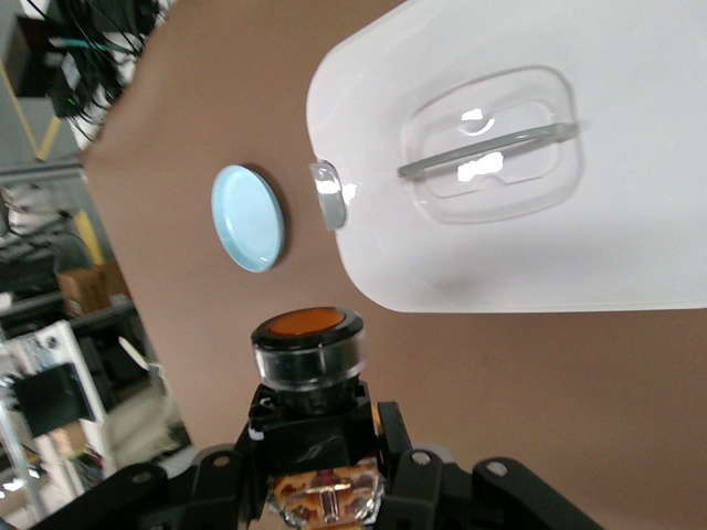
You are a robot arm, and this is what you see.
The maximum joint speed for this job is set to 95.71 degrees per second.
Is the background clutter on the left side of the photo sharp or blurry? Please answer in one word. Blurry
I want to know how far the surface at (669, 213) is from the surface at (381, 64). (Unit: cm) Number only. 22.4
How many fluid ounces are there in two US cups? 16 US fluid ounces
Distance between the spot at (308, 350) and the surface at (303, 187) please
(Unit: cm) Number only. 55.2
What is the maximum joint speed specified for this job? 95.71 degrees per second
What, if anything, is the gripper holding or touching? The gripper appears to be at a small container with a black and orange top and a clear body.
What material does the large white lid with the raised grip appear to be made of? It appears to be made of plastic.
